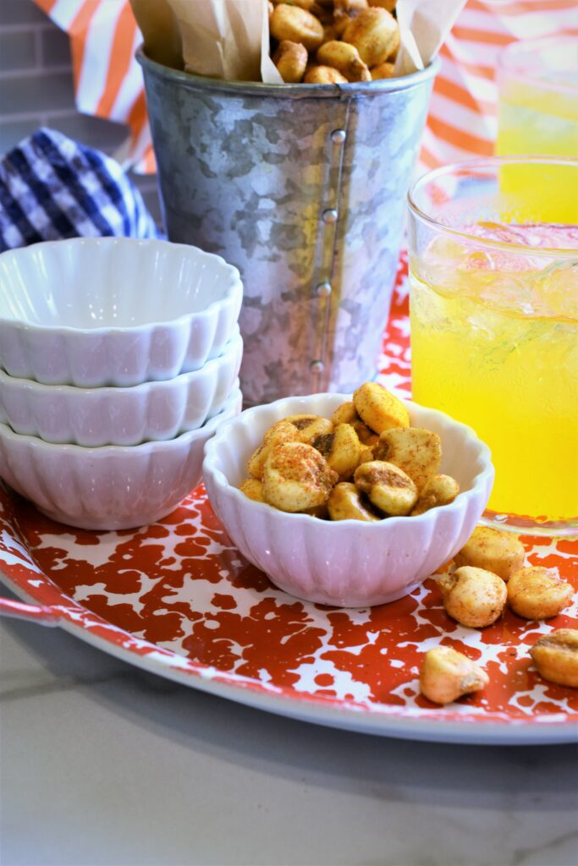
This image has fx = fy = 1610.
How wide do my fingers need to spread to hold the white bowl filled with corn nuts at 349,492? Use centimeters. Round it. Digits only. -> 8
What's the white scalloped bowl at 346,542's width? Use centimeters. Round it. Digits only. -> 8
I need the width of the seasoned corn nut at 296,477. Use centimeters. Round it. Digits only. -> 2
